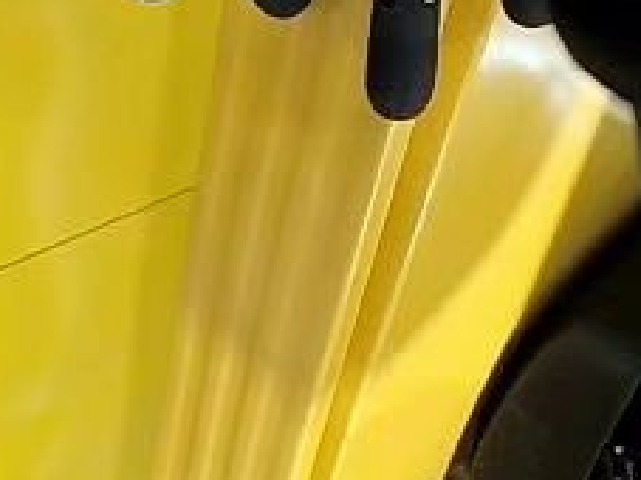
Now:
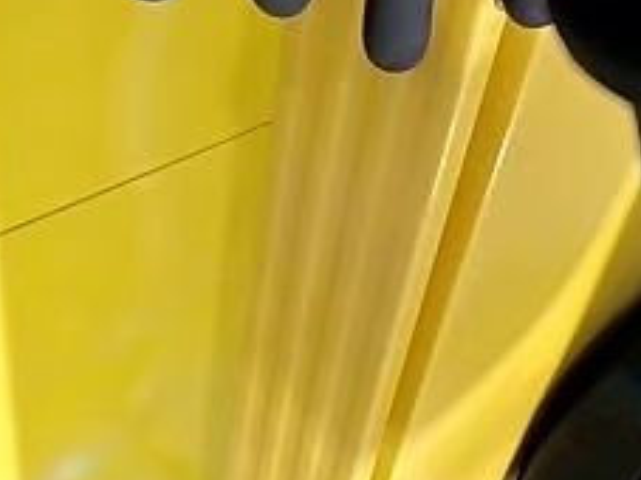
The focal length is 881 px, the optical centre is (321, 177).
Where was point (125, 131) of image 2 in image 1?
[38, 203]
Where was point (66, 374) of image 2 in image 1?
out of view
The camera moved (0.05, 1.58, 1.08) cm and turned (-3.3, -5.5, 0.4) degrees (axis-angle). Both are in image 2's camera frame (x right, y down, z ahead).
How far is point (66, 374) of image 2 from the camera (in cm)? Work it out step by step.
Same point in image 1: out of view, so can't triangulate
Depth by eye ~ 71.5 cm
